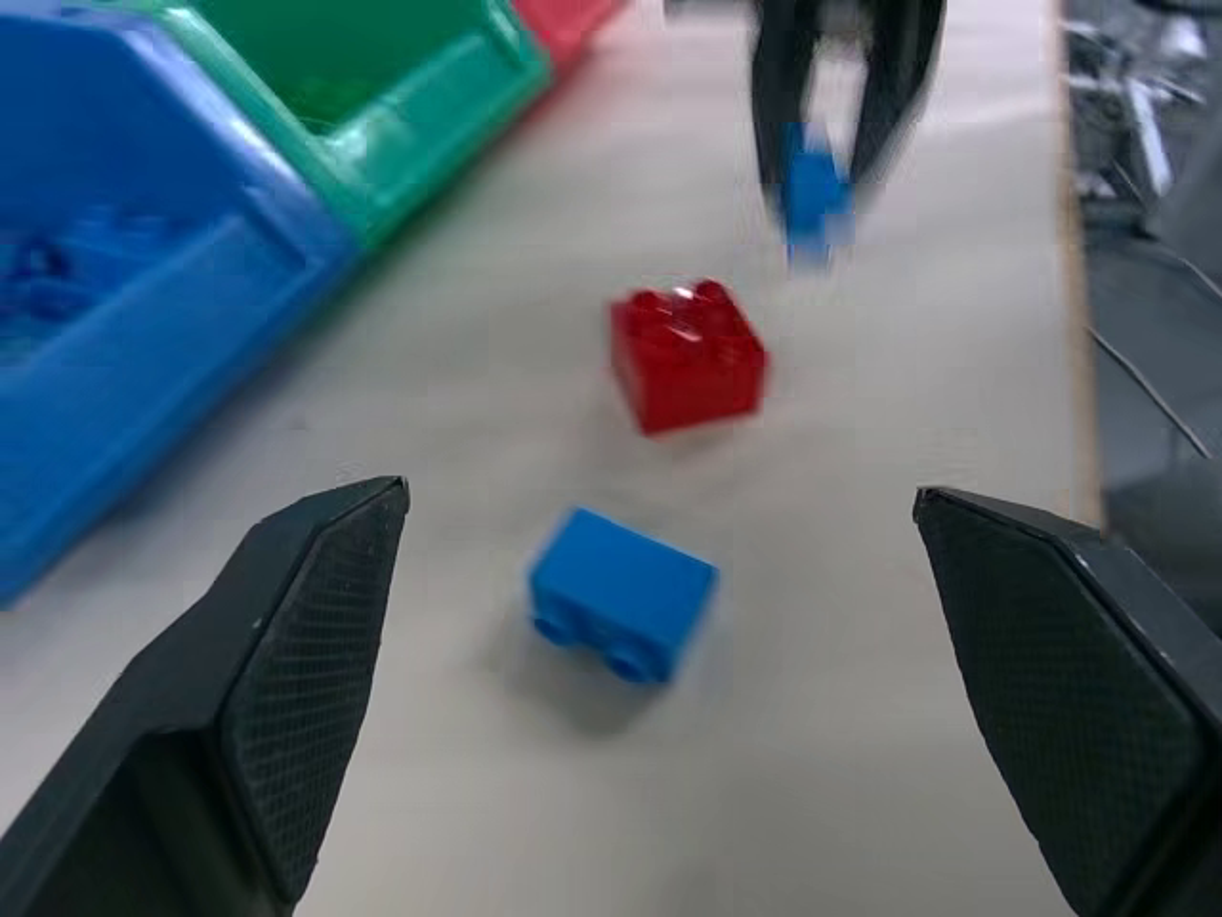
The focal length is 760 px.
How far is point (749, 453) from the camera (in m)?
0.184
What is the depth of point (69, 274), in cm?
20.8
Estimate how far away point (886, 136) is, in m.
0.188
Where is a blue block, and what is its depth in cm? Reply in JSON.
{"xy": [621, 593], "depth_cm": 14.0}
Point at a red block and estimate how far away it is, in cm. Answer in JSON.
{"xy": [690, 362], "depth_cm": 17.9}
